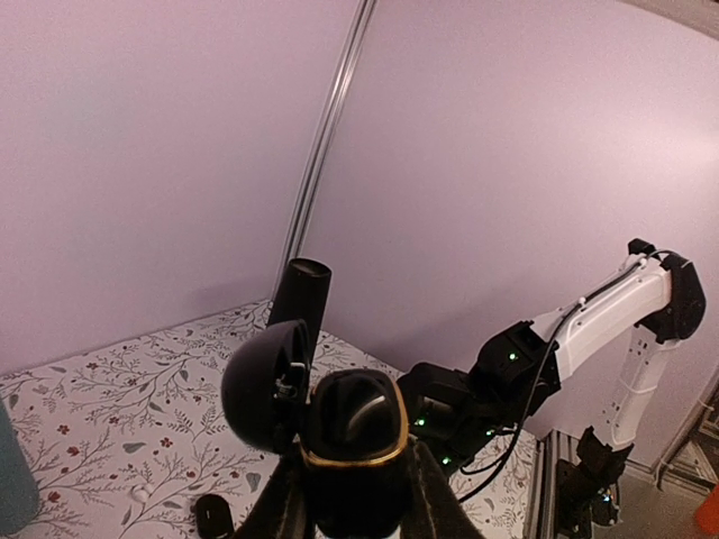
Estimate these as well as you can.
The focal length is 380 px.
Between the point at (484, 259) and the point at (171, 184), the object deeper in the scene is the point at (484, 259).
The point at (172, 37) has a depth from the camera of 45 cm.
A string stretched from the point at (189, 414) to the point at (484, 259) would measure 60 cm.
